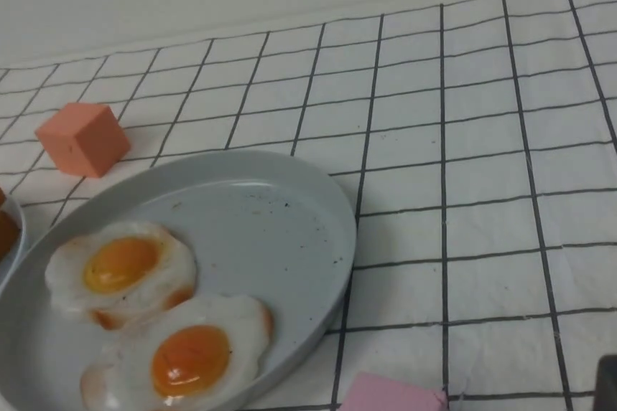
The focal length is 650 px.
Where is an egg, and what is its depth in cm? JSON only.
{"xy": [178, 364], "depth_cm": 29.4}
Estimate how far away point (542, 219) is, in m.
0.331
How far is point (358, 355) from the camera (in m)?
0.291
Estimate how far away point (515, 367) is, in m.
0.271
